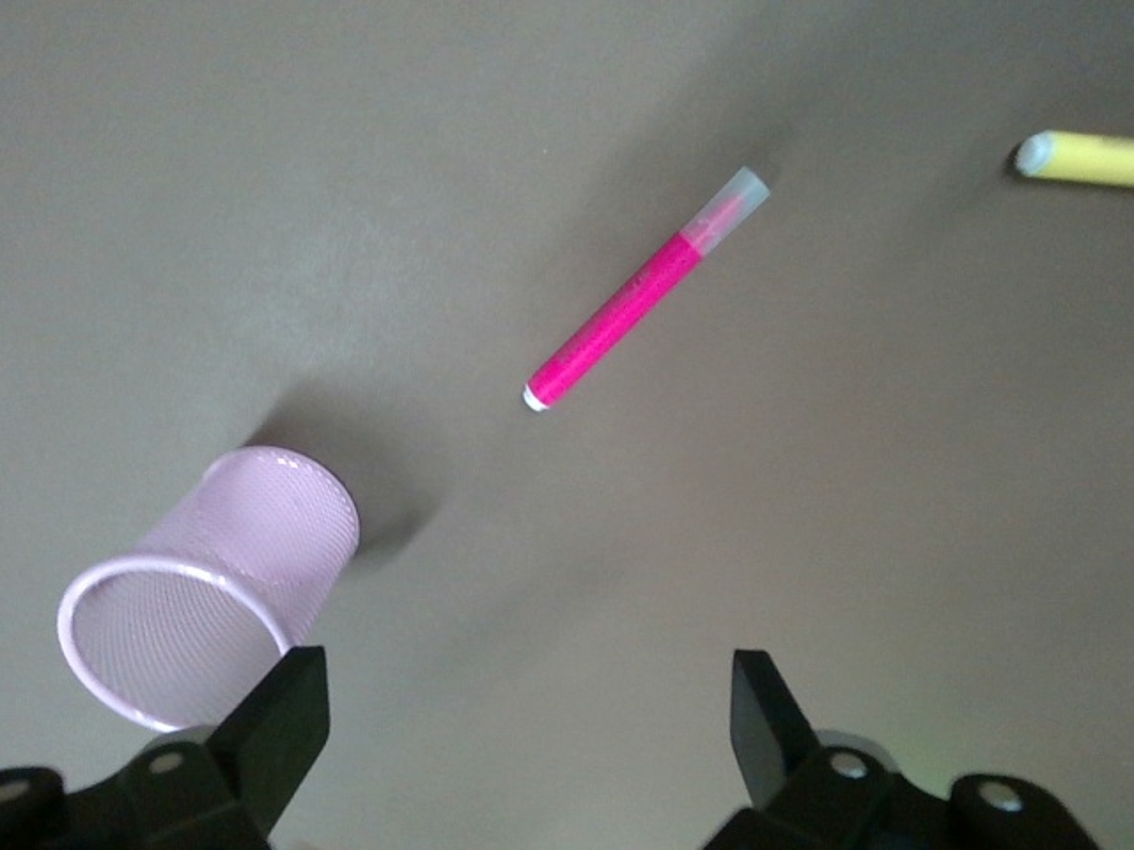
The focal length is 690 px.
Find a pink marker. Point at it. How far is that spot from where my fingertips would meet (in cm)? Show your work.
Where the fingertips would meet: pixel (528, 692), depth ≈ 16.4 cm
Pink marker: pixel (741, 193), depth ≈ 27.2 cm
Ahead = object depth − fingertip depth = 27.2 − 16.4 = 10.8 cm
Right of the fingertips ≈ 7.8 cm
Down from the fingertips ≈ -15.7 cm
Distance = √(ahead² + right² + down²) = √(10.8² + 7.8² + (-15.7)²) = 20.6 cm
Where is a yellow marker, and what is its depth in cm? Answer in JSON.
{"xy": [1056, 154], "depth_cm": 26.0}
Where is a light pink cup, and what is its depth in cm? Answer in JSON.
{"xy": [174, 627], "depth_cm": 31.1}
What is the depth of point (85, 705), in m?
0.411
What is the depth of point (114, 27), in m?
0.258
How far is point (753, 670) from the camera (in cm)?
13.8
